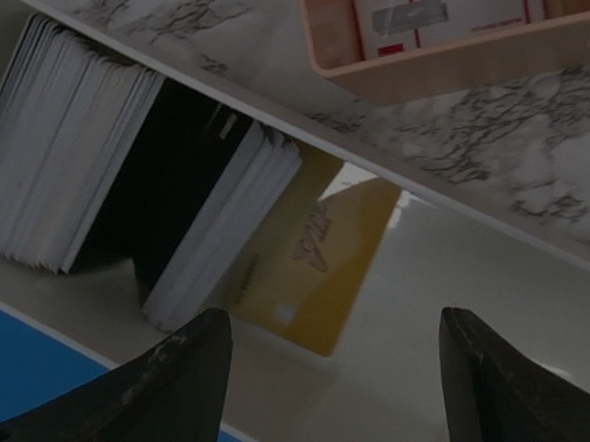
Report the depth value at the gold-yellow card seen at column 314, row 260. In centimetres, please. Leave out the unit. 26.6
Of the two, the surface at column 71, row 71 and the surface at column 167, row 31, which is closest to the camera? surface at column 71, row 71
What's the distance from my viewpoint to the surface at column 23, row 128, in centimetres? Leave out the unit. 24.2
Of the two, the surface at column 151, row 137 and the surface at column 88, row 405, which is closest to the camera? surface at column 88, row 405
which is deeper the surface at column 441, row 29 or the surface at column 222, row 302 surface at column 222, row 302
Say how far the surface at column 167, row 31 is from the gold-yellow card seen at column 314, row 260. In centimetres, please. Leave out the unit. 12.1
